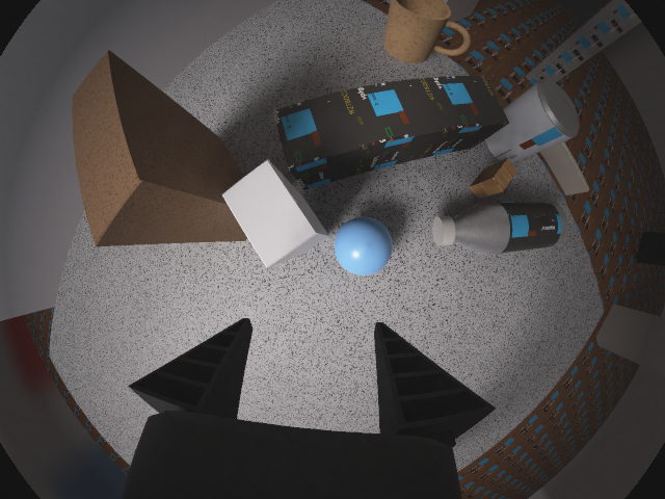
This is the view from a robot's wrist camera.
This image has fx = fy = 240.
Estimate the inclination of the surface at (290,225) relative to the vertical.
90 degrees
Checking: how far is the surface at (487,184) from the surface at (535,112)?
9.7 centimeters
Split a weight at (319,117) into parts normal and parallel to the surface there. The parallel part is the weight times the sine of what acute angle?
0 degrees
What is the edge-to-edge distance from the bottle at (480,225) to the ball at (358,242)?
5.0 centimeters
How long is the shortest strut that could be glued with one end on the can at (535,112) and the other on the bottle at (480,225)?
5.4 centimeters
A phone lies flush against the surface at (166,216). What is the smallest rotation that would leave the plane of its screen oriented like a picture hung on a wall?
0 degrees
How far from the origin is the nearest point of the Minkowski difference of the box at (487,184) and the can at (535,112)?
2.6 centimeters
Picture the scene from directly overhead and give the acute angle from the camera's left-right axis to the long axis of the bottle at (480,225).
5 degrees
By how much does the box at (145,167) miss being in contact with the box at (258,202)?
0.6 centimeters
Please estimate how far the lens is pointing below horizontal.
87 degrees
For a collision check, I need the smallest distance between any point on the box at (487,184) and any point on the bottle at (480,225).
0.7 centimeters
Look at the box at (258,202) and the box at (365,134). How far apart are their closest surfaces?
0.8 centimeters
